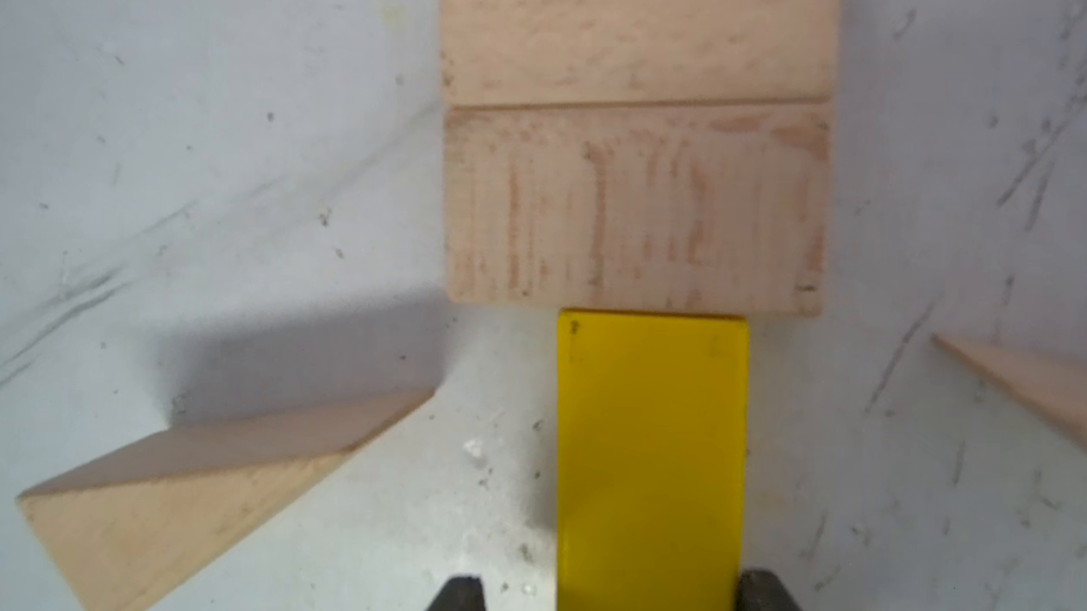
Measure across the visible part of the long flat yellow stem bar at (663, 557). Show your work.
Actual size: about 2.9 cm
Edge pixels: (556, 557), (740, 558)
Size in pixels = sqrt((740 - 556)^2 + (558 - 557)^2) = 184 px
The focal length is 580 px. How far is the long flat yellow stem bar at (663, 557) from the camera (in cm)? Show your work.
Depth = focal length * actual size / size in pixels = 580 * 2.9 / 184 = 9.1 cm
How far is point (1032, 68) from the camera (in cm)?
9.0
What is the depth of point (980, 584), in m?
0.100
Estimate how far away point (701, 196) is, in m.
0.087
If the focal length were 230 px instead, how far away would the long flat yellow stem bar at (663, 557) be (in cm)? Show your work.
Depth = focal length * actual size / size in pixels = 230 * 2.9 / 184 = 3.6 cm
